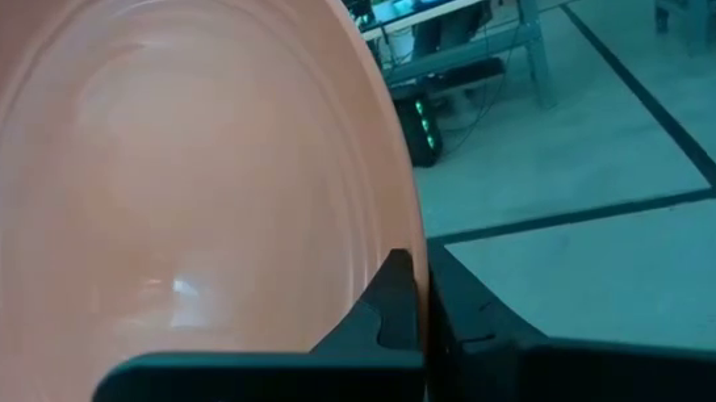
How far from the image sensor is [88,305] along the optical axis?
0.167 meters

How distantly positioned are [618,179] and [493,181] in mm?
657

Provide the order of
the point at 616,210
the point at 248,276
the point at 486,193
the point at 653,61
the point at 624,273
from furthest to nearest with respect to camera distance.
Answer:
the point at 653,61, the point at 486,193, the point at 616,210, the point at 624,273, the point at 248,276

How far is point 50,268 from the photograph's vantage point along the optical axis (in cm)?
17.2

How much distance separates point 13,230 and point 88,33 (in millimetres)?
86

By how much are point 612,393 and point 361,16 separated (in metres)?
3.605

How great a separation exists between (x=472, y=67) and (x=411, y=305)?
370.9 centimetres

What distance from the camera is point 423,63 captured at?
3.249 m

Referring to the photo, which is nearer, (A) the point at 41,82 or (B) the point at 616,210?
(A) the point at 41,82

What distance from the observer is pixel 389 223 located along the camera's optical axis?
4.82 inches

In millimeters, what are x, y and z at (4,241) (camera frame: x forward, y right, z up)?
(174, -145, -16)

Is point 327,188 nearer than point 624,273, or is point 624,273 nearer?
point 327,188

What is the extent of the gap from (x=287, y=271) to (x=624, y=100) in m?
3.272

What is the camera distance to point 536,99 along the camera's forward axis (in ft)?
10.715

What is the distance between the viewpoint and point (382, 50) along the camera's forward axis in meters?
3.367

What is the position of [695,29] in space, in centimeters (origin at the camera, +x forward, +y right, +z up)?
(298.8, 245.0, 124.4)

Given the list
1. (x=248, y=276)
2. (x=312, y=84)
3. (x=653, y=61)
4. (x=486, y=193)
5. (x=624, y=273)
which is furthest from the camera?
(x=653, y=61)

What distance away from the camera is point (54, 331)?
0.169 m

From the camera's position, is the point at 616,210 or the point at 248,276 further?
the point at 616,210

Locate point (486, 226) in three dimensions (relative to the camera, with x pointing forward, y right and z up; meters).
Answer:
(2.233, 0.679, -0.134)

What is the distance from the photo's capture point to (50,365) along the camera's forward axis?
167mm

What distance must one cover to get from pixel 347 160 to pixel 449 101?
12.901ft

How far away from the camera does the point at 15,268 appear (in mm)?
173
